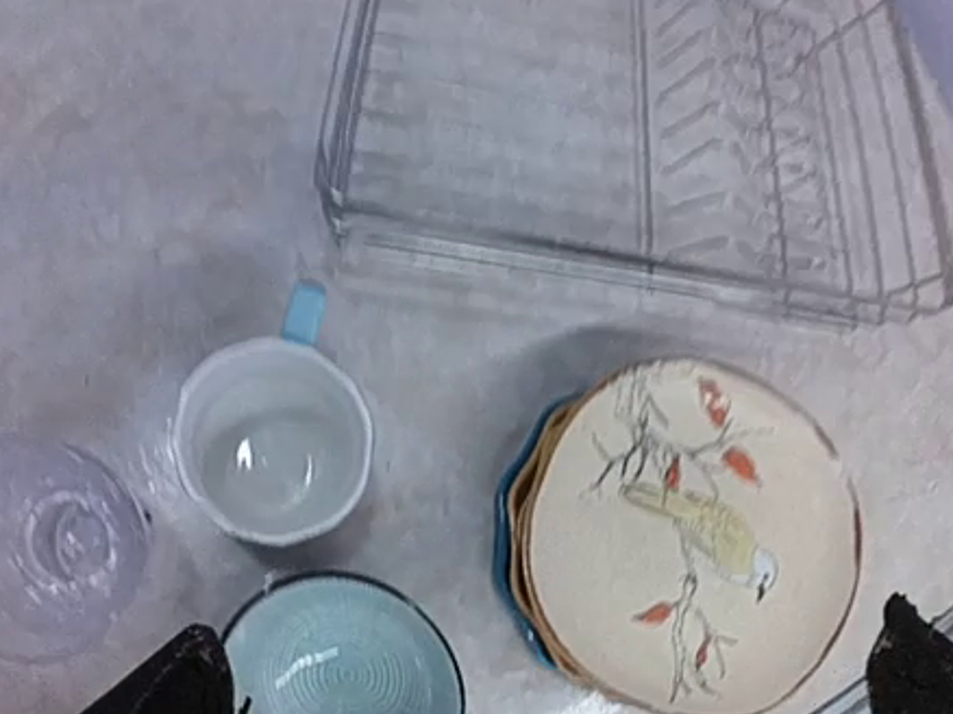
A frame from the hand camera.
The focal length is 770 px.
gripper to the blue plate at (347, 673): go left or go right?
left

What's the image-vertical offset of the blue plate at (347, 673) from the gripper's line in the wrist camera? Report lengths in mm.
down by 230 millimetres

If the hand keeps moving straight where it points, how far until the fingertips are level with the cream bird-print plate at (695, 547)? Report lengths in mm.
approx. 230 millimetres

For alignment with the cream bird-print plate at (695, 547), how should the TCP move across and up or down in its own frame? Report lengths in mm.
right by 84 millimetres, down by 211 millimetres

